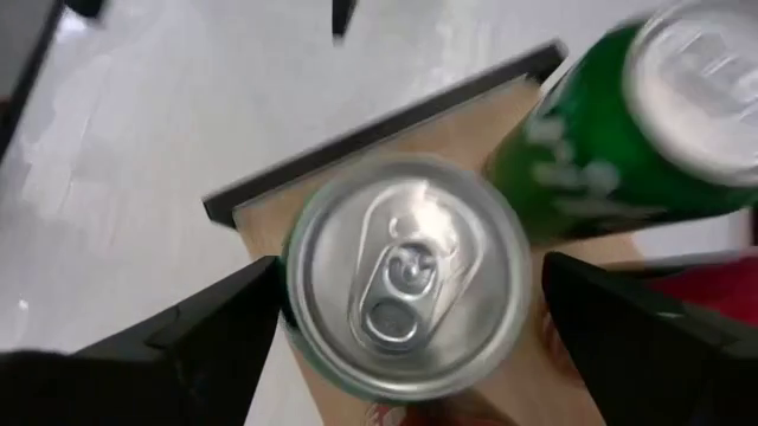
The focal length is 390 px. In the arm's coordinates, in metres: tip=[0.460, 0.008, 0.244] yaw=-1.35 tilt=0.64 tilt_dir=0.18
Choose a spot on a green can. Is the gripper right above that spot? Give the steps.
Green can: at (409, 275)
Where the gripper would land: (412, 278)
Error right in the image ≈ -0.004 m
Error up in the image ≈ -0.002 m
Image right, in the arm's axes = (cos(yaw), sin(yaw)) = (cos(-1.35), sin(-1.35)) = (0.219, -0.976)
Image up, in the arm's axes = (-sin(yaw), cos(yaw)) = (0.976, 0.219)
Move = error right * image right + error up * image up = -0.004 * (0.219, -0.976) + (-0.002) * (0.976, 0.219) = (-0.003, 0.003) m
Target = tip + move = (0.460, 0.008) + (-0.003, 0.003) = (0.457, 0.011) m
Distance to move = sqrt((-0.003)^2 + 0.003^2) = 0.004 m
Lined up (within 0.02 m)? 0.004 < 0.02, so yes
